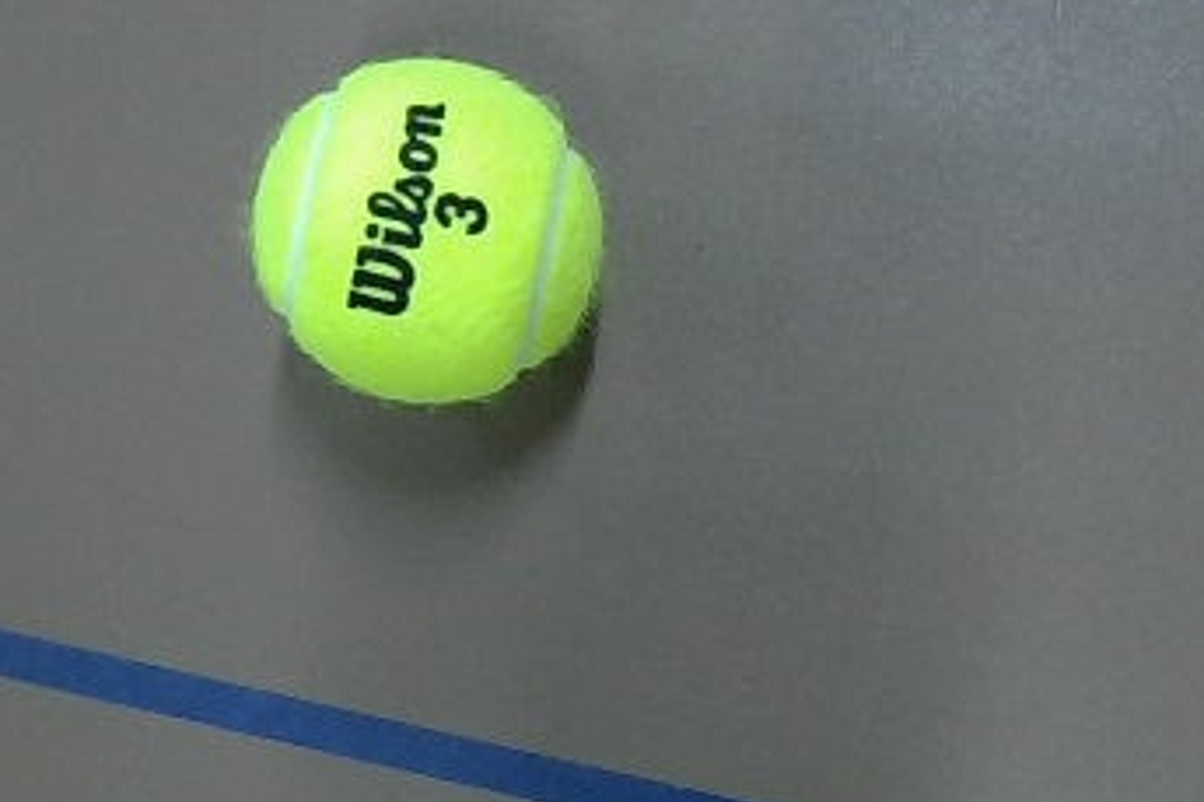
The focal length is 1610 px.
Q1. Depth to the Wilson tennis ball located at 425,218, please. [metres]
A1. The Wilson tennis ball located at 425,218 appears at a camera distance of 0.298 metres.

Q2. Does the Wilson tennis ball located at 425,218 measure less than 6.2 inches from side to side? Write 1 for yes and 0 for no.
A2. 1

